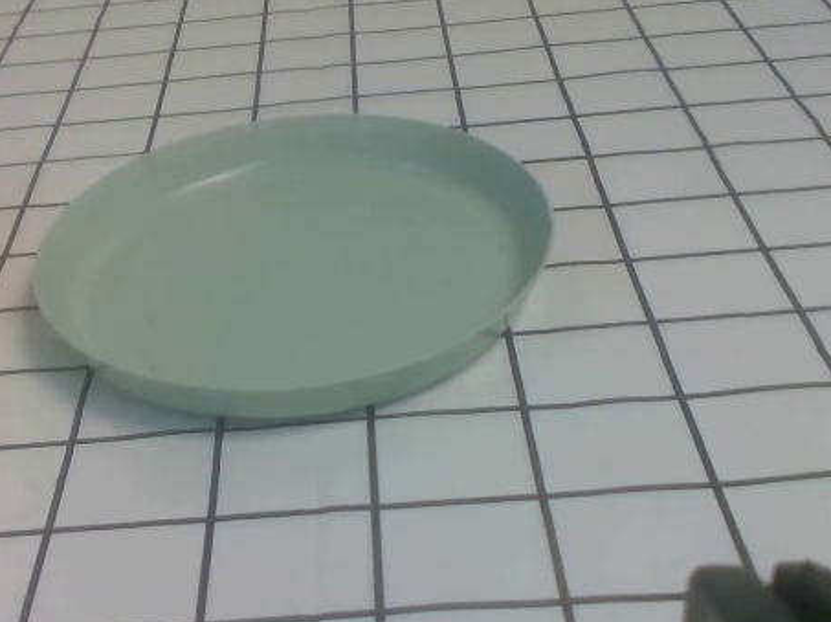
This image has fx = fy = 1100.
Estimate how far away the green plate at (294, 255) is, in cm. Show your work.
Real span ~ 18.4 cm
Edges: (37, 301), (550, 235)
Span in the image = sqrt((550 - 37)**2 + (301 - 235)**2) = 517 px
Depth = focal length * real span / span in the image = 1100 * 18.4 / 517 = 39.1 cm
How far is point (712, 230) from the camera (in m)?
0.427
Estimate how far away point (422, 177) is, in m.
0.455
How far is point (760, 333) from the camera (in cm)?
37.2
